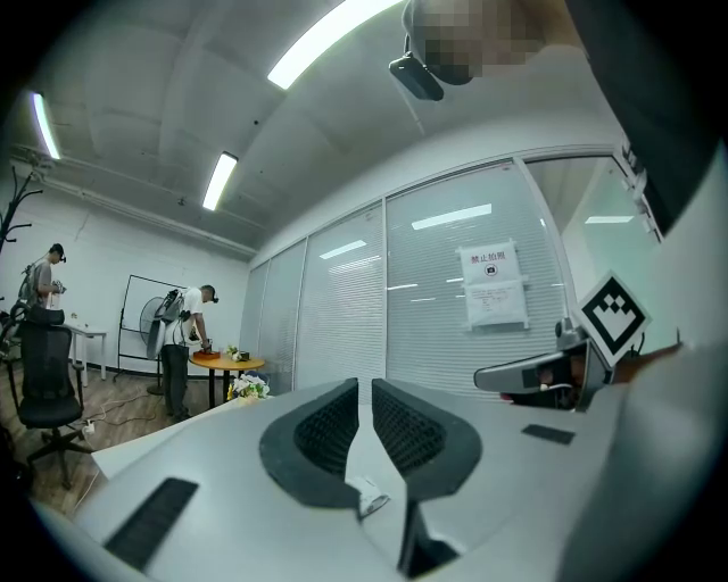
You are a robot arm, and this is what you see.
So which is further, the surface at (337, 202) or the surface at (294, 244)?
the surface at (294, 244)
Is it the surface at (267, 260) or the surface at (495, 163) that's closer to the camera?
the surface at (495, 163)
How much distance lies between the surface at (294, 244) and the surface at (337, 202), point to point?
roughly 3.0 feet
